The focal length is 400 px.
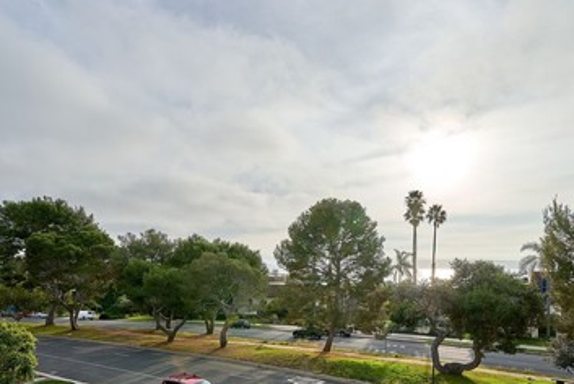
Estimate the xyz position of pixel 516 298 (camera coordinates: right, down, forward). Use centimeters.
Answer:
(1191, 564, 2017)

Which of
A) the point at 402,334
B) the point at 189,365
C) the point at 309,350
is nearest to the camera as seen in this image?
the point at 189,365

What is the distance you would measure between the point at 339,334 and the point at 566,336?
85.8ft

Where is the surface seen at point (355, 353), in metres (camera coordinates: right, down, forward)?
(5.08, 12.10, 28.17)

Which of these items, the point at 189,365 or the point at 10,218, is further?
the point at 10,218

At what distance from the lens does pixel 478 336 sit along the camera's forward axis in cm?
2066

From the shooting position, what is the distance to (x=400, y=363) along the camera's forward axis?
2429 cm

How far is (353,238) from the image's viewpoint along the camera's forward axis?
27.1 meters

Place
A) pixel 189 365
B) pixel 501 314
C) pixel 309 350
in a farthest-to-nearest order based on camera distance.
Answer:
pixel 309 350, pixel 189 365, pixel 501 314

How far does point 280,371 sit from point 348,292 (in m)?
7.47

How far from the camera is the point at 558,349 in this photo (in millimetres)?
19836

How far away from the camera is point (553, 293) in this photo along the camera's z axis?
19477 mm

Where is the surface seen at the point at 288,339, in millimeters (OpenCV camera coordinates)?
(200, 15305, 39347)

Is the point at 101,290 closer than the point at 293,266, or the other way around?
the point at 293,266

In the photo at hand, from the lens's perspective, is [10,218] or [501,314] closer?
[501,314]

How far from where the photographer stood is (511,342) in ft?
66.8

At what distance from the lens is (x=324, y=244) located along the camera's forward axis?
90.2 feet

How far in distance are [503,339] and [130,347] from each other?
85.2 ft

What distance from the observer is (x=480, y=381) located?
20966 mm

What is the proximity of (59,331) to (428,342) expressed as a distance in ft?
122

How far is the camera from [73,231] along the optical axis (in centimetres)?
3936

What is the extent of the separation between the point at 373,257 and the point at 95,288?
88.7 ft

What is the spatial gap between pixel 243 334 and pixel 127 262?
14422 millimetres
